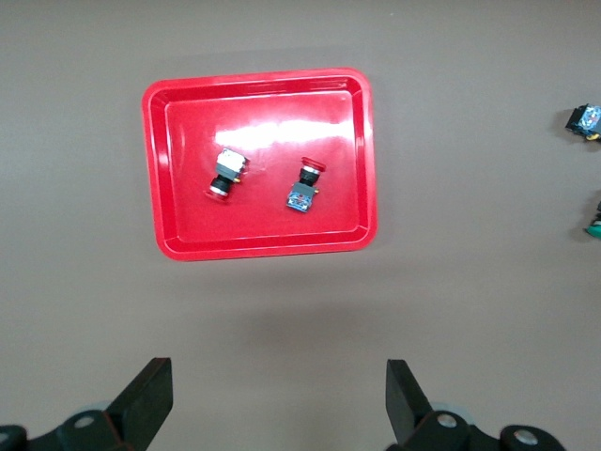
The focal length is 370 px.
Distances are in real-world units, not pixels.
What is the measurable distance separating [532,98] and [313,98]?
334mm

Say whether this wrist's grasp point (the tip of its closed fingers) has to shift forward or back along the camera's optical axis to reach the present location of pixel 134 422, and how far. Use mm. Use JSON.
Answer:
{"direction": "back", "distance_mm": 46}

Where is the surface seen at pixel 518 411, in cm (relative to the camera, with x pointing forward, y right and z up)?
(60.6, 36.2, -30.5)

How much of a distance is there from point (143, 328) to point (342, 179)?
1.314ft

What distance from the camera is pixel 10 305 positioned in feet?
1.92

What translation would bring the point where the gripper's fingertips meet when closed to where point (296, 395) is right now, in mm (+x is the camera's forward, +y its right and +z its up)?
(439, -2, -213)

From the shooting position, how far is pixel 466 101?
0.55 meters

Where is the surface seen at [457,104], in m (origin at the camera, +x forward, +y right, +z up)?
(0.549, 0.234, 0.190)

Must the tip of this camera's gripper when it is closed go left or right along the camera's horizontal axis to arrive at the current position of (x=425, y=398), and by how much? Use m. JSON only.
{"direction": "right", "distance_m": 0.051}

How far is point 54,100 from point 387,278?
582 millimetres

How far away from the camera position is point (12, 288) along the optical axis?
583mm

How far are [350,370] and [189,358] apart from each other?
0.27 metres

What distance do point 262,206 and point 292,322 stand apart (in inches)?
7.63

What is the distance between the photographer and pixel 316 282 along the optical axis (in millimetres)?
581

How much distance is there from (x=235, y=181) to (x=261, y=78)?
15.3cm

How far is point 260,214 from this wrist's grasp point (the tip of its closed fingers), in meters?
0.42

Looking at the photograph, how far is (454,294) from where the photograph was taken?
583 mm

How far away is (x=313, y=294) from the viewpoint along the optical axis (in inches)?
22.98

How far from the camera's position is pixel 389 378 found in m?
0.14

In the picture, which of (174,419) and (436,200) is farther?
(174,419)

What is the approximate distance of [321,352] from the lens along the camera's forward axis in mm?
595

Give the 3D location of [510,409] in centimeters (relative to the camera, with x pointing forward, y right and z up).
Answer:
(60.5, 34.7, -30.1)

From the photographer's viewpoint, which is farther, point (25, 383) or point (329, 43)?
point (25, 383)

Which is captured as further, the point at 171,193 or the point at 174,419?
the point at 174,419

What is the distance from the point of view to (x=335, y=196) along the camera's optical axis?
56.5cm
